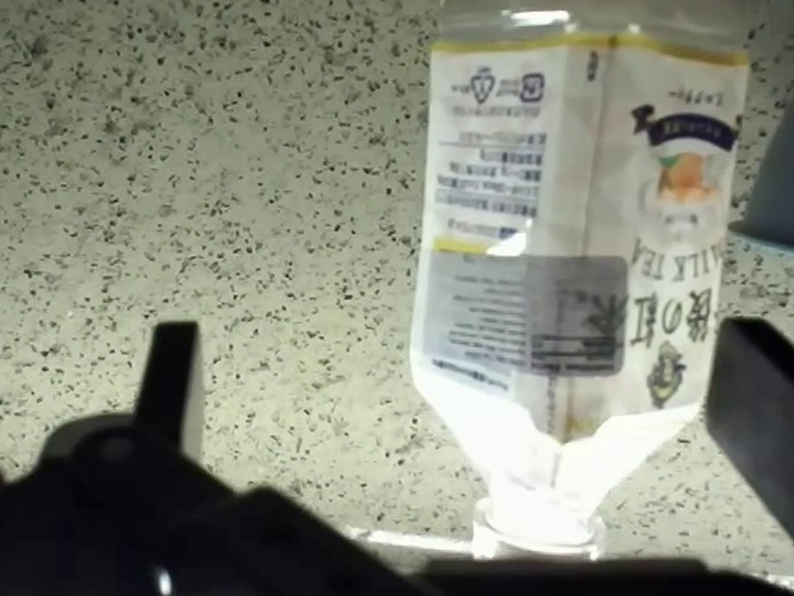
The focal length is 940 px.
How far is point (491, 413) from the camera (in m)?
0.21
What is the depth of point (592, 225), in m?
0.20
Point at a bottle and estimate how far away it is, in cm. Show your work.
Pixel: (590, 49)
Endpoints: (427, 168), (729, 190)
Apparent size = sqrt((729 - 427)^2 + (190 - 168)^2) = 303 px
Actual size: about 7.0 cm
Depth = focal length * actual size / apparent size = 940 * 7.0 / 303 = 21.7 cm
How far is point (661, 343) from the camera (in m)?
0.21
